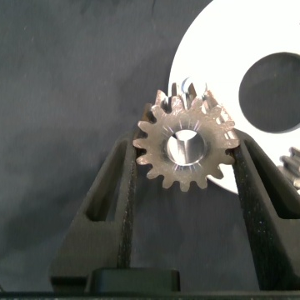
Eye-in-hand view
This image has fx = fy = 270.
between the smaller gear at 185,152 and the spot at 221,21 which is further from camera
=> The spot at 221,21.
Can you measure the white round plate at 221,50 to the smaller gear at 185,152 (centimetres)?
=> 8.3 cm.
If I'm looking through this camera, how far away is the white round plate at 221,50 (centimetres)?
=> 16.1 cm.
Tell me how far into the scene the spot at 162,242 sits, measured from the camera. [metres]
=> 0.204 m.
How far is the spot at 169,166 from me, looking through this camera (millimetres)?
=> 110 mm.
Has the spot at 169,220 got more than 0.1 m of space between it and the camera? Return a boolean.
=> True
